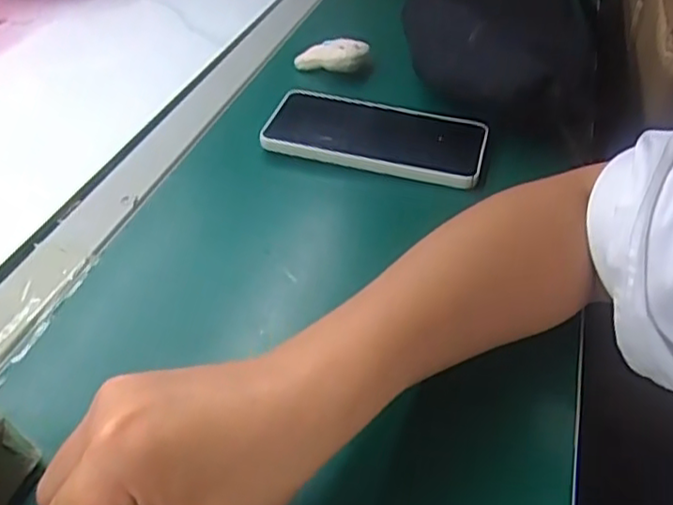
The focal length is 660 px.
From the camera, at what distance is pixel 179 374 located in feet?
0.829

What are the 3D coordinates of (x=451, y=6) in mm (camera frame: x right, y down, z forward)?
(95, -202, 536)

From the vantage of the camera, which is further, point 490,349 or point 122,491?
point 490,349

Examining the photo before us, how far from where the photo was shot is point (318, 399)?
0.252m

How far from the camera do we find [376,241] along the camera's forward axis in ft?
1.494

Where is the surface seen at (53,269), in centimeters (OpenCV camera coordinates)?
(-17.7, 1.1, 42.0)

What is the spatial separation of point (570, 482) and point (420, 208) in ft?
0.698

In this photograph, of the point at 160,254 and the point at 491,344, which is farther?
the point at 160,254

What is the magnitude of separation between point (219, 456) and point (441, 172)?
30.4 centimetres

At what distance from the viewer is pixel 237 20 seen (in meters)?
1.053

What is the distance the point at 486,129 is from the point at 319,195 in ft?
0.481

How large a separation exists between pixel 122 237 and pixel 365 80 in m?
0.250

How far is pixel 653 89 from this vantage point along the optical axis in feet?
1.908

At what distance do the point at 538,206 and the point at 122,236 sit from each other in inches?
10.31

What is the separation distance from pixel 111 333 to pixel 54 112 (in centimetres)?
47.9

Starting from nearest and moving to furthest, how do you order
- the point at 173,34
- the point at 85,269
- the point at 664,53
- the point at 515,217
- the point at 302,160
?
1. the point at 515,217
2. the point at 85,269
3. the point at 302,160
4. the point at 664,53
5. the point at 173,34

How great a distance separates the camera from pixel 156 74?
75.6cm

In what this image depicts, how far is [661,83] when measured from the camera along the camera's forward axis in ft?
1.941

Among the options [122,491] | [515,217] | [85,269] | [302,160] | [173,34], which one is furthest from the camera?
[173,34]

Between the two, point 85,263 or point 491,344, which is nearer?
point 491,344

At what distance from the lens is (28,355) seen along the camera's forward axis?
372 mm

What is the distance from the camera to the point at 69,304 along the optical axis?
39.8 centimetres

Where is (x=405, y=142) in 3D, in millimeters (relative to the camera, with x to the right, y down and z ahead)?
(53, -84, 503)
